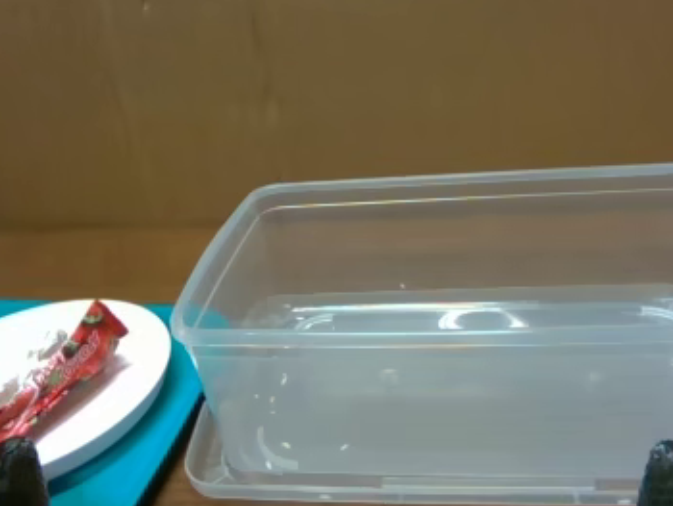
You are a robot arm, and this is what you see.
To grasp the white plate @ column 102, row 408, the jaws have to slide left.
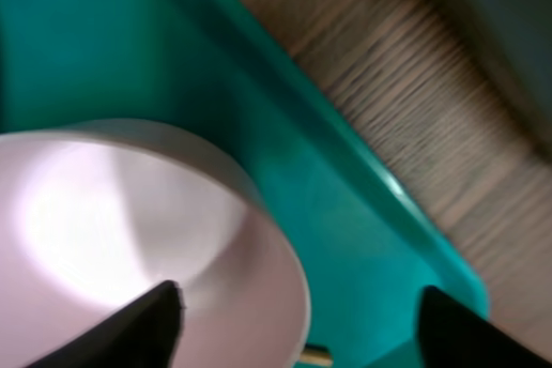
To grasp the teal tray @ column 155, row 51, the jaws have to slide left.
